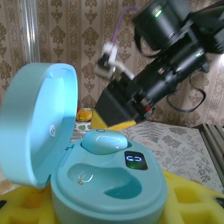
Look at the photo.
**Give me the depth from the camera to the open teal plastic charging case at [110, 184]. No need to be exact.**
In camera coordinates, the open teal plastic charging case at [110, 184] has a depth of 6 cm.

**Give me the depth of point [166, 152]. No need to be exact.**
In camera coordinates, point [166, 152] has a depth of 51 cm.

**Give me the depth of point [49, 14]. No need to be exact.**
In camera coordinates, point [49, 14] has a depth of 71 cm.

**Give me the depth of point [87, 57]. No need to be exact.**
In camera coordinates, point [87, 57] has a depth of 74 cm.

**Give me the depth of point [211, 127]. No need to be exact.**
In camera coordinates, point [211, 127] has a depth of 68 cm.

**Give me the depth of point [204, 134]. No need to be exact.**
In camera coordinates, point [204, 134] has a depth of 64 cm.

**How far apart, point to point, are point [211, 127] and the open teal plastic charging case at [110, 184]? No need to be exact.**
The direct distance between point [211, 127] and the open teal plastic charging case at [110, 184] works out to 72 cm.

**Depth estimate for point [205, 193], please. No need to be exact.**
From the viewpoint of this photo, point [205, 193] is 7 cm away.

